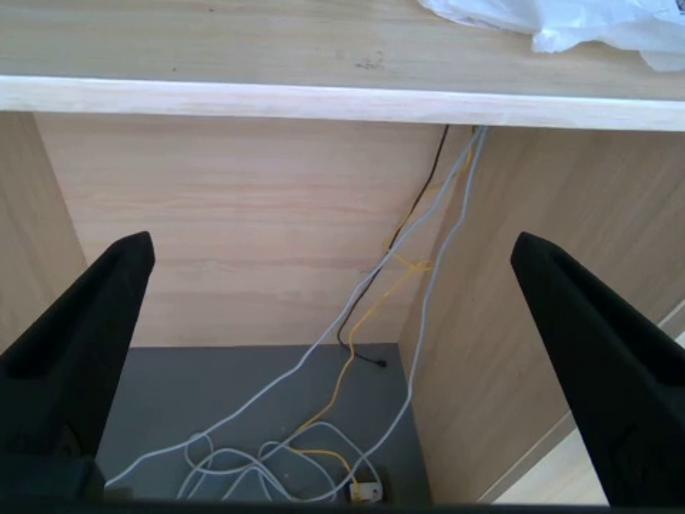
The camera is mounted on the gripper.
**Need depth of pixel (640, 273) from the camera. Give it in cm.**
The camera is 51.7 cm from pixel (640, 273).

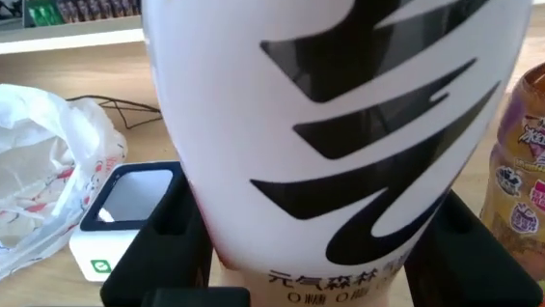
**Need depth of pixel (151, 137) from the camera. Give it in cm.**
The camera is 57.4 cm from pixel (151, 137).

